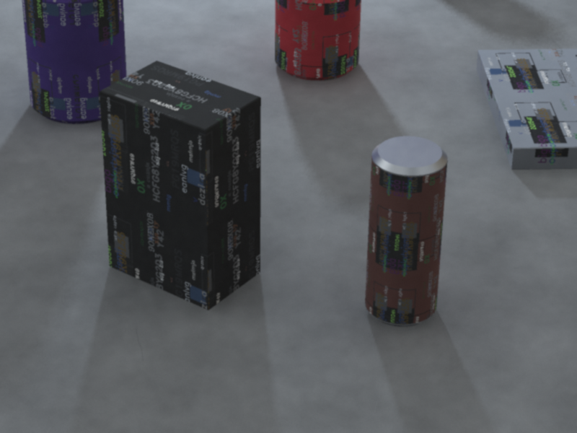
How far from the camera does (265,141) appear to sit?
54.76 inches

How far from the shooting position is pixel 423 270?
3.699 ft

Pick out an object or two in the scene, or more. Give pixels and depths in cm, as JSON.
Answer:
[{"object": "box", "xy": [182, 182], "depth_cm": 112.5}]

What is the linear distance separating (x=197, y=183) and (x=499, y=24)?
1.930ft

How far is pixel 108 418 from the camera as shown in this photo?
1.06m

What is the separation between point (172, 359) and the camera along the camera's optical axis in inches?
43.97

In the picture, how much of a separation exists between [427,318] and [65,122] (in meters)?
0.42

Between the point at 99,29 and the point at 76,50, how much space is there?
27mm

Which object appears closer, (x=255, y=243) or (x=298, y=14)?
(x=255, y=243)

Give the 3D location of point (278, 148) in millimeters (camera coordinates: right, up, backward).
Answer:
(-9, 60, -1380)

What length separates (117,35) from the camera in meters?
1.39

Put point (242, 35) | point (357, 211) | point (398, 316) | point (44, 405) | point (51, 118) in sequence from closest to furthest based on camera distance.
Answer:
point (44, 405), point (398, 316), point (357, 211), point (51, 118), point (242, 35)

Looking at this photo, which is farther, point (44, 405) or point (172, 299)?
point (172, 299)

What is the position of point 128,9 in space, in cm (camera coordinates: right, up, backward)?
(-16.5, 21.3, -162.6)

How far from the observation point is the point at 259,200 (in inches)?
46.32

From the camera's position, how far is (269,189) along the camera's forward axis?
132.0 centimetres

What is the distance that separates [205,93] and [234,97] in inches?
0.85

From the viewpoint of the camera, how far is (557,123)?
1.38 metres
